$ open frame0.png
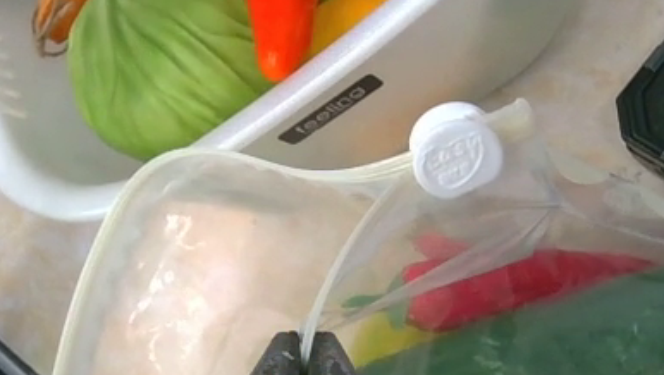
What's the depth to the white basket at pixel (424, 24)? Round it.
about 25 cm
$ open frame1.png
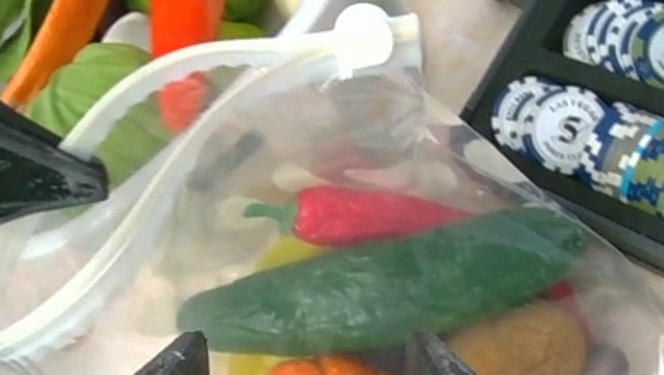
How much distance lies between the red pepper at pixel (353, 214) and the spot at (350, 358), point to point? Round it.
about 6 cm
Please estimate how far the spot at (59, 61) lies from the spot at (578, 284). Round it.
about 32 cm
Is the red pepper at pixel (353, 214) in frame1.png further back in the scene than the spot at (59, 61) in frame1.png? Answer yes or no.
no
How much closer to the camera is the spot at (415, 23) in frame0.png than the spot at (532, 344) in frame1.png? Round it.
5 cm
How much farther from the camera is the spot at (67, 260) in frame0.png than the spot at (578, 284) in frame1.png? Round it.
18 cm
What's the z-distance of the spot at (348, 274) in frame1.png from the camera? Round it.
about 30 cm
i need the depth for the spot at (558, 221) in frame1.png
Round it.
about 30 cm
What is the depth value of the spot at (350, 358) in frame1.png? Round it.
about 30 cm
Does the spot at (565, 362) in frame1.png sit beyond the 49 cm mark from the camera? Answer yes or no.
no
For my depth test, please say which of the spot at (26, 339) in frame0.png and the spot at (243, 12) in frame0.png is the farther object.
the spot at (26, 339) in frame0.png
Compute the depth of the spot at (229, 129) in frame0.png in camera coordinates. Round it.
about 26 cm
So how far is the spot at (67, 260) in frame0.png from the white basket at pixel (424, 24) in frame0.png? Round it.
about 34 cm
